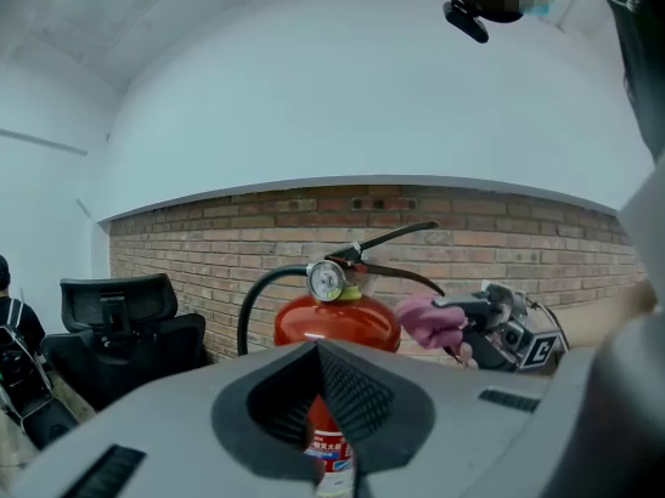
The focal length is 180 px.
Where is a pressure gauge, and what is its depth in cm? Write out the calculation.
Position in the image: (325, 276)
Edge pixels: (327, 260), (327, 301)
Span in the image = 301 - 260 = 41 px
Real span ≈ 3.7 cm
Distance from the camera = focal length × real span / span in the image = 180 × 3.7 / 41 = 16.2 cm
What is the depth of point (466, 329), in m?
0.194
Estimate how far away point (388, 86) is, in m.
0.463
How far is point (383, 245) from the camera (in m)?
0.624
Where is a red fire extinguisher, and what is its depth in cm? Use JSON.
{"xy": [336, 312], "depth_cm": 15.1}
